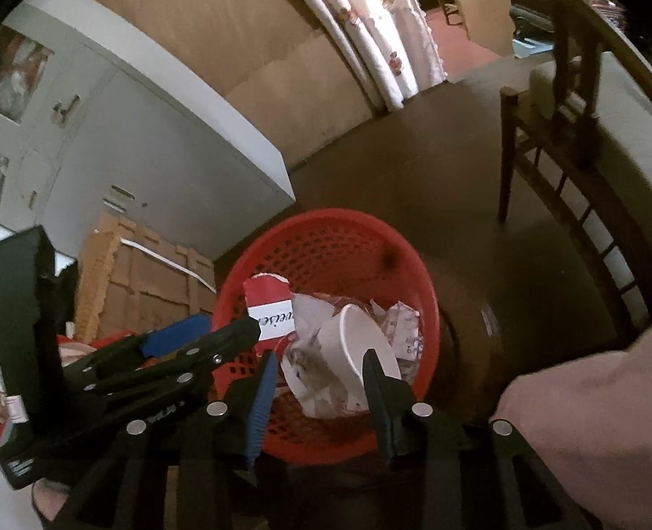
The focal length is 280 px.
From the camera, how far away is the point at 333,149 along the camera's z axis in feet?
3.928

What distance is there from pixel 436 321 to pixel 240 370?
0.190 metres

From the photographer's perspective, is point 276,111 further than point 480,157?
Yes

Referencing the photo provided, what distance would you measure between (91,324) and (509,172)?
1.087m

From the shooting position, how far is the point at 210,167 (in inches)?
32.54

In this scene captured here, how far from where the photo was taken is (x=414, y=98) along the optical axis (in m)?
1.148

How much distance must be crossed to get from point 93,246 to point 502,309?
1229 millimetres

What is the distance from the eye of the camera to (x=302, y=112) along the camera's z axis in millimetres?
1153

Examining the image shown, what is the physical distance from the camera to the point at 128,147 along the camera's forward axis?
630 millimetres

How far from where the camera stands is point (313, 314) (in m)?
0.259

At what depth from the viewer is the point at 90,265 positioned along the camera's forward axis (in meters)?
0.625

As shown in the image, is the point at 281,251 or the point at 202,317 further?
the point at 281,251

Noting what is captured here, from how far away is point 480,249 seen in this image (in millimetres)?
694

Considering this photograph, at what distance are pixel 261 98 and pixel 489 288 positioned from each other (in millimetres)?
1134

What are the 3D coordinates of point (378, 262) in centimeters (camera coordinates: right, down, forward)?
(4.6, -0.2, 24.3)

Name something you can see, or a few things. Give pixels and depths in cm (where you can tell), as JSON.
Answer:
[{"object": "crumpled white paper cup", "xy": [355, 350]}, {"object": "grey cabinet", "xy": [140, 139], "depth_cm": 63.2}, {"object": "wooden chair", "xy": [588, 162]}, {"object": "red plastic mesh basket", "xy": [333, 234]}, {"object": "torn red-and-white carton", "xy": [270, 310], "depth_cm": 24.8}]

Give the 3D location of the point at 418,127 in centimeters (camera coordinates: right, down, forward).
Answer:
(39.3, -59.6, 103.4)

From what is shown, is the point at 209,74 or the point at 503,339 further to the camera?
the point at 209,74
